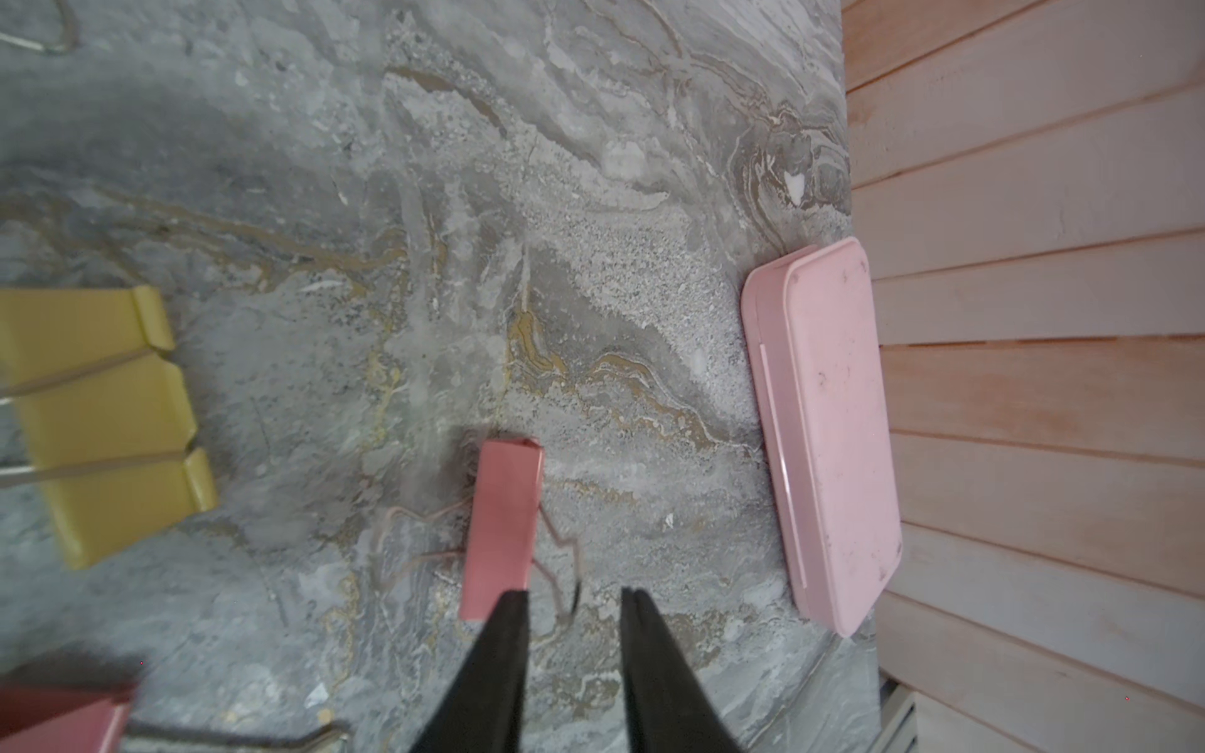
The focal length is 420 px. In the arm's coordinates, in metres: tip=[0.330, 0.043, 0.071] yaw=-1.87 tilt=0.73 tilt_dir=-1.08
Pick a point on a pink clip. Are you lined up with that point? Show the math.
Pink clip: pixel (503, 521)
Where the gripper would land if it went straight down: (499, 541)
Offset right in the picture ≈ 0.001 m
Offset up in the picture ≈ 0.006 m
Picture right, in the arm's axes = (cos(yaw), sin(yaw)) = (cos(-1.87), sin(-1.87)) = (-0.295, -0.956)
Picture up, in the arm's axes = (-sin(yaw), cos(yaw)) = (0.956, -0.295)
Move = offset right × picture right + offset up × picture up = 0.001 × (-0.295, -0.956) + 0.006 × (0.956, -0.295) = (0.005, -0.003) m
New position = tip + move = (0.330, 0.043) + (0.005, -0.003) = (0.335, 0.040) m
Length of the move = √(0.005² + (-0.003)²) = 0.006 m
Lined up (within 0.02 m)? 0.006 < 0.02, so yes
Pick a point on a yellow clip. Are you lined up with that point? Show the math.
Yellow clip: pixel (98, 418)
Where the gripper would land if it went straight down: (499, 541)
Offset right in the picture ≈ -0.091 m
Offset up in the picture ≈ 0.040 m
Picture right, in the arm's axes = (cos(yaw), sin(yaw)) = (cos(-1.87), sin(-1.87)) = (-0.295, -0.956)
Picture up, in the arm's axes = (-sin(yaw), cos(yaw)) = (0.956, -0.295)
Move = offset right × picture right + offset up × picture up = -0.091 × (-0.295, -0.956) + 0.040 × (0.956, -0.295) = (0.065, 0.075) m
New position = tip + move = (0.330, 0.043) + (0.065, 0.075) = (0.395, 0.118) m
Length of the move = √(0.065² + 0.075²) = 0.099 m
Lined up (within 0.02 m)? 0.099 ≥ 0.02, so no
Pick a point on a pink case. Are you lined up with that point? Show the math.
Pink case: pixel (824, 430)
Where the gripper would land if it went straight down: (499, 541)
Offset right in the picture ≈ 0.174 m
Offset up in the picture ≈ 0.027 m
Picture right, in the arm's axes = (cos(yaw), sin(yaw)) = (cos(-1.87), sin(-1.87)) = (-0.295, -0.956)
Picture up, in the arm's axes = (-sin(yaw), cos(yaw)) = (0.956, -0.295)
Move = offset right × picture right + offset up × picture up = 0.174 × (-0.295, -0.956) + 0.027 × (0.956, -0.295) = (-0.026, -0.174) m
New position = tip + move = (0.330, 0.043) + (-0.026, -0.174) = (0.304, -0.131) m
Length of the move = √((-0.026)² + (-0.174)²) = 0.176 m
Lined up (within 0.02 m)? 0.176 ≥ 0.02, so no
